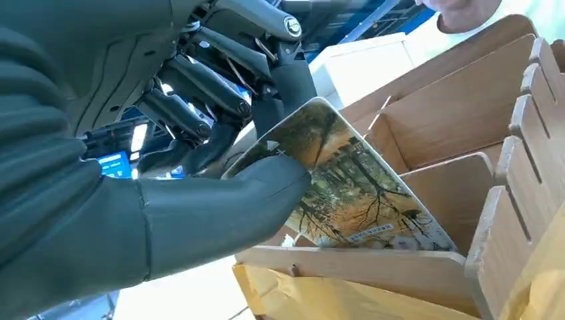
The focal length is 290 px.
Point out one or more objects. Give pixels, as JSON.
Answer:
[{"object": "card", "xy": [346, 194]}]

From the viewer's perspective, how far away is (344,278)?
127 mm

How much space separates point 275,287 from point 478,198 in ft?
0.443

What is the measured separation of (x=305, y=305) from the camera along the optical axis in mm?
162

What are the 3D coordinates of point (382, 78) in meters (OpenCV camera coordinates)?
(0.164, -0.153, 0.504)

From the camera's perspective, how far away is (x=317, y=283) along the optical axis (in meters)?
0.146

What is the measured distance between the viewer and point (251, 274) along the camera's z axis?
0.219 meters

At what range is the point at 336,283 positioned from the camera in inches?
5.22

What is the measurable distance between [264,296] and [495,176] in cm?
17.1

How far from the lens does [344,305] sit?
0.132 meters

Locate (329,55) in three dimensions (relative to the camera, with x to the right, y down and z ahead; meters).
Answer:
(0.062, -0.173, 0.448)

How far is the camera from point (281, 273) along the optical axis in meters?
0.175

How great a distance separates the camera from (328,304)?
14.3cm
